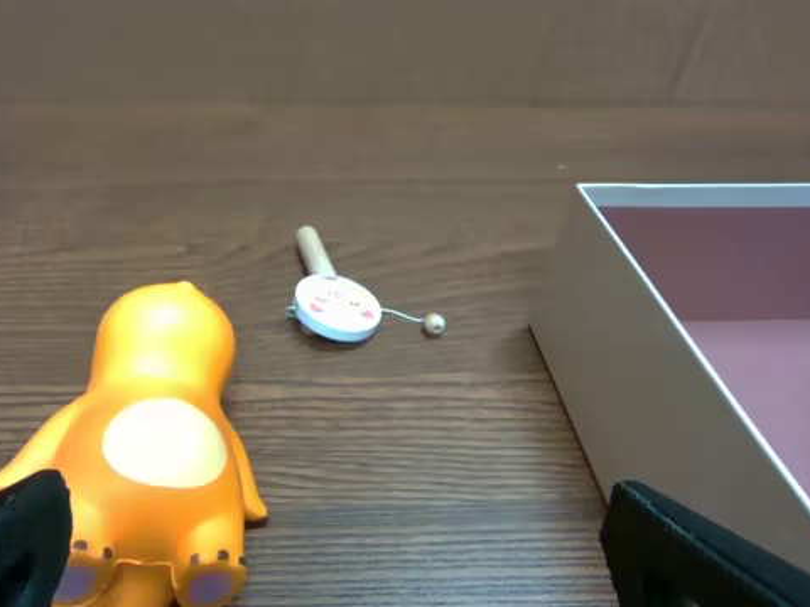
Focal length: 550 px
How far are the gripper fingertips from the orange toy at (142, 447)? 9.4 centimeters
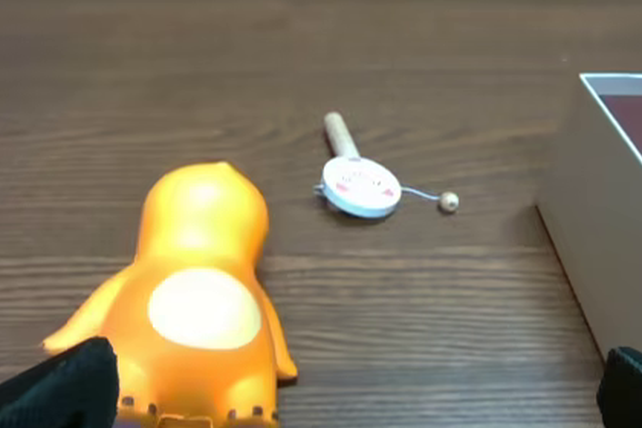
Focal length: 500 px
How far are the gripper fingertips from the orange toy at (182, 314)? 9.3 centimeters
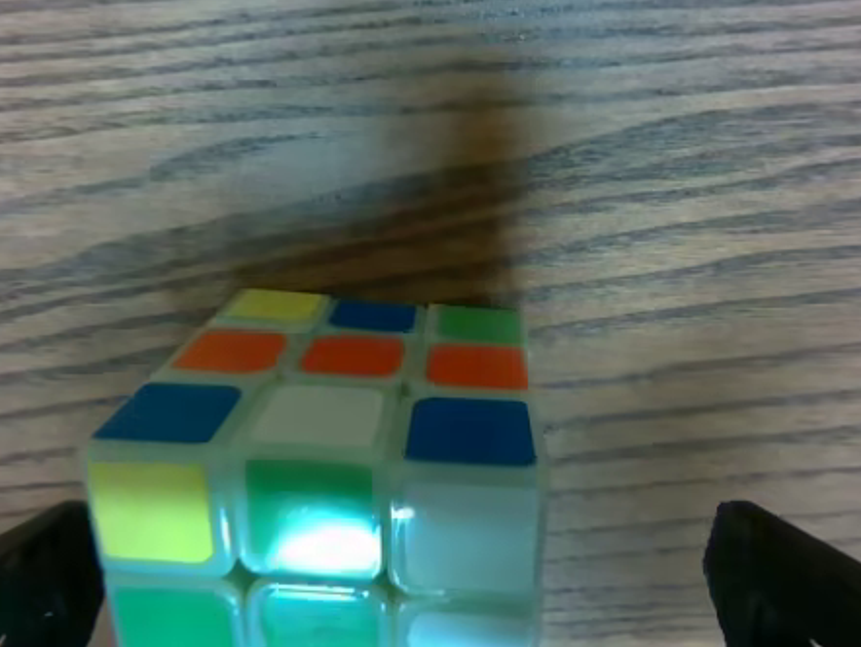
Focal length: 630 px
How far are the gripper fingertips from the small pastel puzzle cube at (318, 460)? 2.7 centimeters
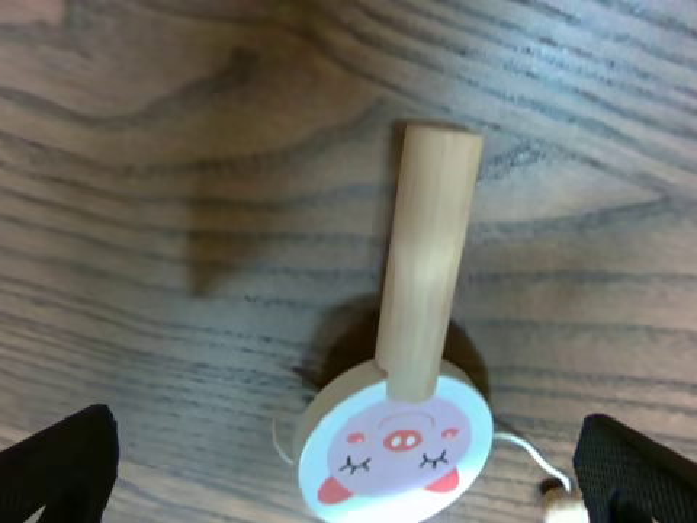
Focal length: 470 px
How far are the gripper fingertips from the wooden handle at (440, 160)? 5.7 centimeters
